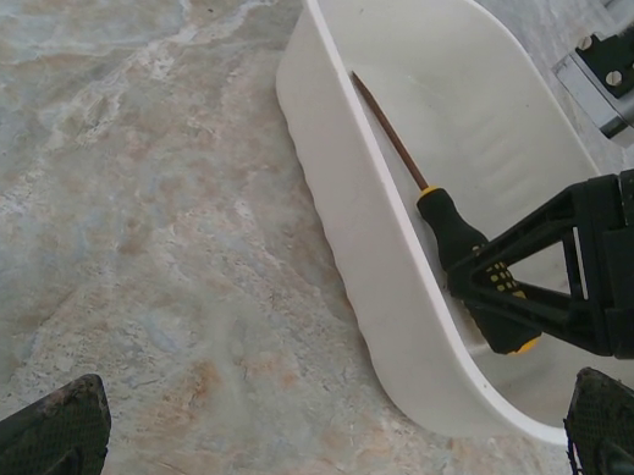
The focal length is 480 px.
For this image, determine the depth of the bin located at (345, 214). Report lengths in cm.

20.9 cm

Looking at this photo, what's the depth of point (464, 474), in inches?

8.4 in

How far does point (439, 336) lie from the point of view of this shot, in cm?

16.2 cm

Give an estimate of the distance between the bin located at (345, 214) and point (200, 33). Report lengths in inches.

5.5 in

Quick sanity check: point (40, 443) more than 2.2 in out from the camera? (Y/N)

Y

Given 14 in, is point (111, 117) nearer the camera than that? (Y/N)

Y

